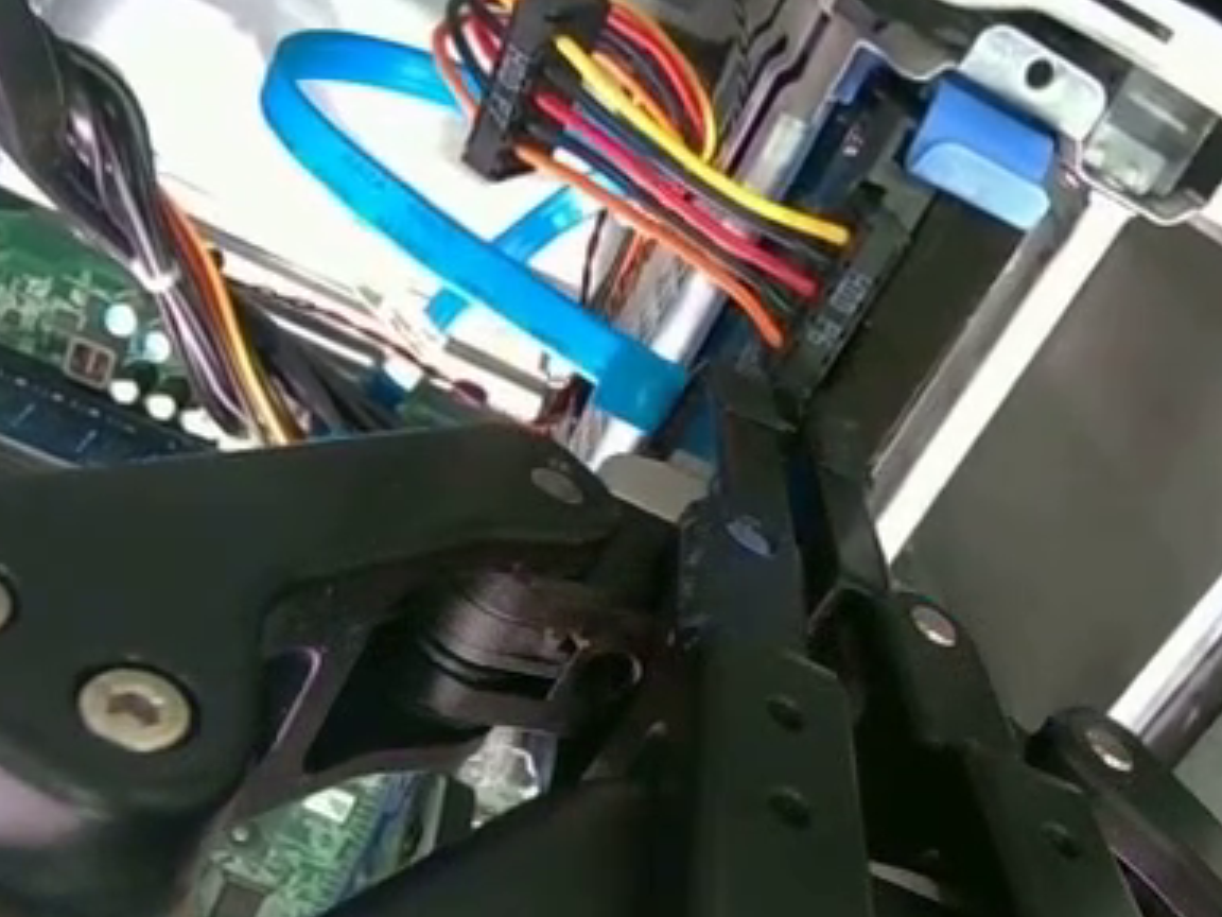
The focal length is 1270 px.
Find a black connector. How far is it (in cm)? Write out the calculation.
Pixel: (552, 11)
Endpoints: (493, 65), (574, 94)
Size in the image = sqrt((574 - 493)^2 + (94 - 65)^2) = 86 px
True size: about 1.0 cm
Distance from the camera = focal length * true size / size in the image = 1270 * 1.0 / 86 = 14.8 cm
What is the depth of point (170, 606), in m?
0.08
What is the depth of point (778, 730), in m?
0.09
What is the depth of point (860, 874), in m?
0.08
